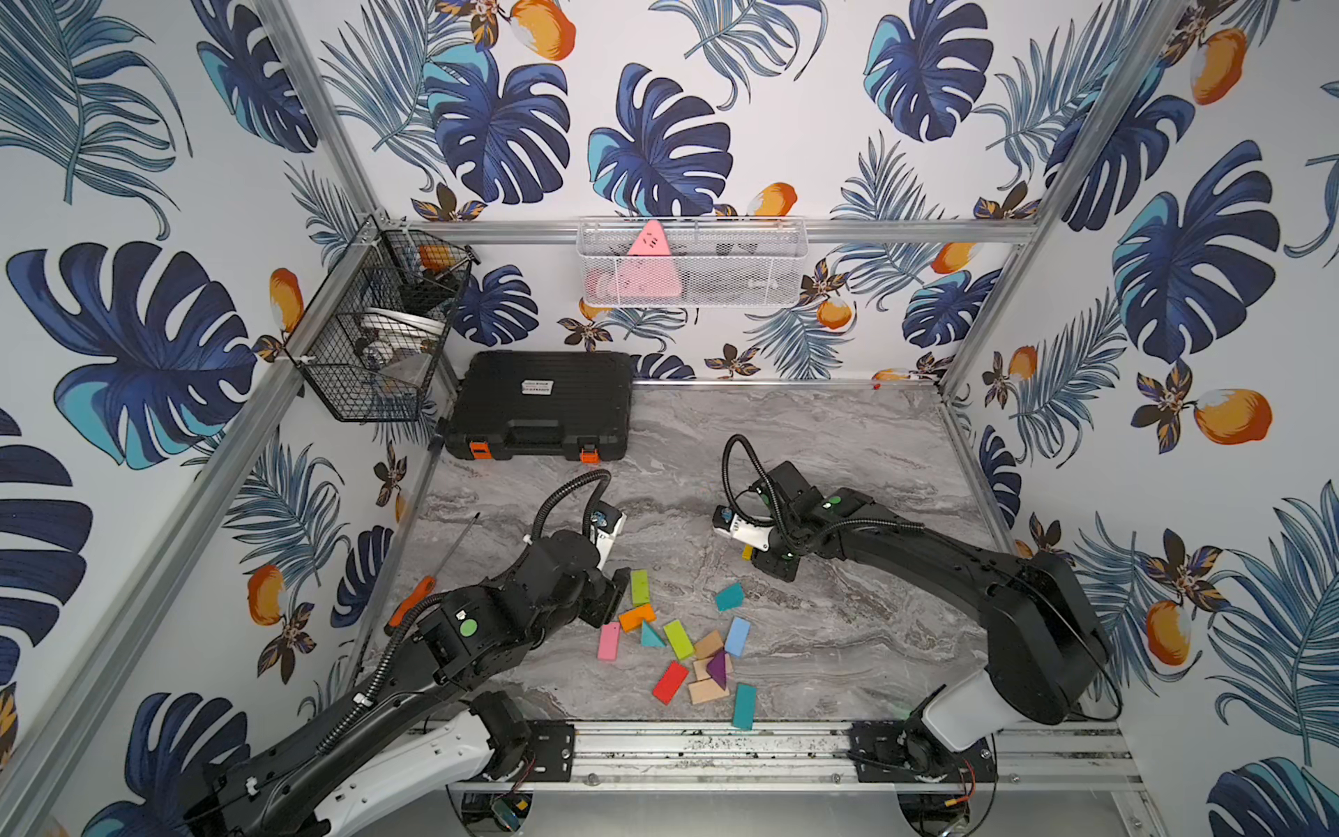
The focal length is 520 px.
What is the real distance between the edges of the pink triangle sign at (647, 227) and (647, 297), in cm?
11.9
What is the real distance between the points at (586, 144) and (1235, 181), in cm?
86.7
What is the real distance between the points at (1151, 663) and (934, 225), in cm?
76.8
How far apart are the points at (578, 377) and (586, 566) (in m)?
0.712
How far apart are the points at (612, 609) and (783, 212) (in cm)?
74.5
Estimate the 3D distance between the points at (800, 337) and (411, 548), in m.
0.921
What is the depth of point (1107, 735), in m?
0.785
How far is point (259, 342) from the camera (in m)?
0.696
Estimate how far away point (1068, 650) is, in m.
0.463
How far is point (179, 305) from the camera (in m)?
0.579
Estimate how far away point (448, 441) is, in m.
1.055
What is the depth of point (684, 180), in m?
0.896
